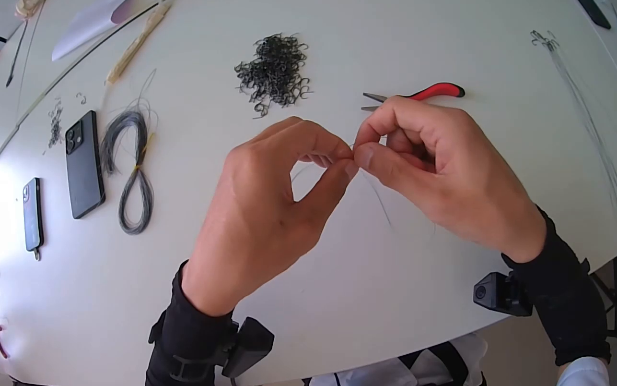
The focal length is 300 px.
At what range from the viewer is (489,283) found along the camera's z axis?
0.219m

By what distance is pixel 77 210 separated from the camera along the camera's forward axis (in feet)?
1.114

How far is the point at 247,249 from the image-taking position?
160 millimetres

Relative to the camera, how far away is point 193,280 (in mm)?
169

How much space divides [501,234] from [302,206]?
0.418 feet

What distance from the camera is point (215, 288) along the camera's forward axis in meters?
0.162

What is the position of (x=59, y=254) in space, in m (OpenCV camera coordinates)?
(-0.428, 0.084, 0.363)

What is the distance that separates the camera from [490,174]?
0.147 m

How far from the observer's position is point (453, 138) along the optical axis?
153 mm

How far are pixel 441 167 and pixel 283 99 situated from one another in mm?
208

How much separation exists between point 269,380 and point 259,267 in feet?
0.684

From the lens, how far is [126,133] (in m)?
0.347

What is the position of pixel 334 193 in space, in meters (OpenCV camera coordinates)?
(0.017, 0.000, 0.190)

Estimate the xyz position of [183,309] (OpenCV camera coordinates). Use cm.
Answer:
(-8.1, 7.4, 16.7)

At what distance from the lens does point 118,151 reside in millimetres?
352
